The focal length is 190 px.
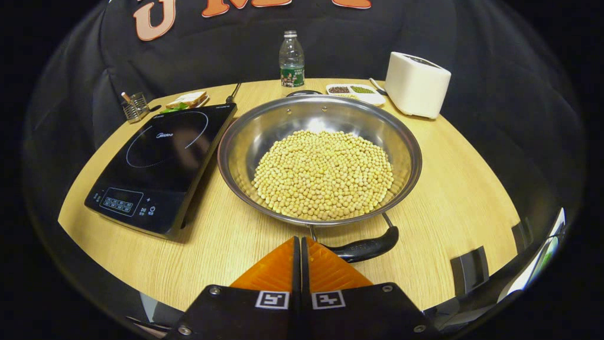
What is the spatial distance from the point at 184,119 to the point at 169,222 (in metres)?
0.26

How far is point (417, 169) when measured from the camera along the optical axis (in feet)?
0.58

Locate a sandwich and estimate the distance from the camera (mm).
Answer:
(187, 100), 428 mm

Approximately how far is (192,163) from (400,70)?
1.691ft

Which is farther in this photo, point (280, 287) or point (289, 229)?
point (289, 229)

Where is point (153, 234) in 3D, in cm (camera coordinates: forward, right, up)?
(14.6, -15.7, -8.2)

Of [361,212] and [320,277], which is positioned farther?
[361,212]

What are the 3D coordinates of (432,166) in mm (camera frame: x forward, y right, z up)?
(272, 225, 3)

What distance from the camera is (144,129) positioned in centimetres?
30.0

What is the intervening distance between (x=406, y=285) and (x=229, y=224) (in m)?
0.21

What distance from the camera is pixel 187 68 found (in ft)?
1.91

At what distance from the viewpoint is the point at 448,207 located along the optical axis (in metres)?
0.21

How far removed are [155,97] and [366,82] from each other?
97.3cm

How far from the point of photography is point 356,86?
53.6cm

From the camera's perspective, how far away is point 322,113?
1.020 feet

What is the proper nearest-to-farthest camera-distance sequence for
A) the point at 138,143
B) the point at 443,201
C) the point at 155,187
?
1. the point at 155,187
2. the point at 443,201
3. the point at 138,143

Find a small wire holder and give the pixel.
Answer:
[135,106]

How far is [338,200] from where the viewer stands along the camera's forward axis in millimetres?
220

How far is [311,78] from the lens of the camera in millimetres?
707
